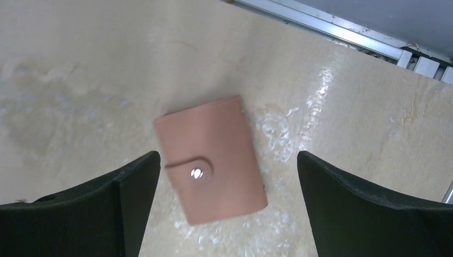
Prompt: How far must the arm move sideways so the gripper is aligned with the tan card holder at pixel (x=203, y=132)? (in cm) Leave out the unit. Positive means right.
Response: -2.2

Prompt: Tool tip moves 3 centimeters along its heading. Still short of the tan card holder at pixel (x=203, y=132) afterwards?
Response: yes

